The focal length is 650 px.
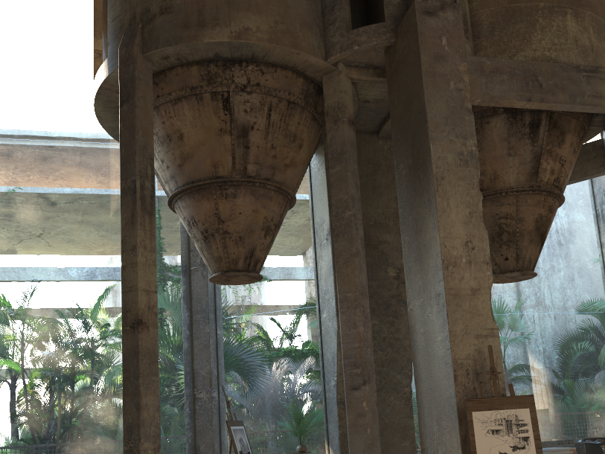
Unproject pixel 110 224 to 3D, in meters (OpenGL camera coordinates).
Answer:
(-14.41, 0.16, -49.41)

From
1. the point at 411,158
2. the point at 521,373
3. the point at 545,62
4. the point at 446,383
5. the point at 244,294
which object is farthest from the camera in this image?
the point at 244,294

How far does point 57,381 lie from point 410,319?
35589mm

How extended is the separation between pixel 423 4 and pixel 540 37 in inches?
101

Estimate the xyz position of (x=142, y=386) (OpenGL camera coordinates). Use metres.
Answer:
(-1.91, -1.90, -7.62)

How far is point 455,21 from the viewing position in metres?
8.59

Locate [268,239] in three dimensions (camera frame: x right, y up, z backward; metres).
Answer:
(-0.52, -0.19, -9.94)

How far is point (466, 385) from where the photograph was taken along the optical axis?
7118 millimetres

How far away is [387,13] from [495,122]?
2584 millimetres

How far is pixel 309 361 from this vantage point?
153 ft

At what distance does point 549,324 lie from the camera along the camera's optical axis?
2138 inches

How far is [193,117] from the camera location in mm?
9392

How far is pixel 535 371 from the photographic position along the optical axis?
51894mm

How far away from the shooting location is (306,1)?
9552 millimetres

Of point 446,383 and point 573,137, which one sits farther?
point 573,137

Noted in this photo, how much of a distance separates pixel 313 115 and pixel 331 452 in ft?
18.2

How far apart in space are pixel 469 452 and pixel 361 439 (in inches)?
66.0

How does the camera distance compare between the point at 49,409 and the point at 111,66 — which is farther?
the point at 49,409

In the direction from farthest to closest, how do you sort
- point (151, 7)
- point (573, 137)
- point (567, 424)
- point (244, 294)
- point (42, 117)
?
1. point (244, 294)
2. point (567, 424)
3. point (42, 117)
4. point (573, 137)
5. point (151, 7)

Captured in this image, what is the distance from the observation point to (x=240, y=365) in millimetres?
41759

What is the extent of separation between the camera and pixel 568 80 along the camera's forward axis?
9.89 metres

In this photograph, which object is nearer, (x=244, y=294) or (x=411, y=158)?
(x=411, y=158)

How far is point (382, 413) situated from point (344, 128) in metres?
4.73
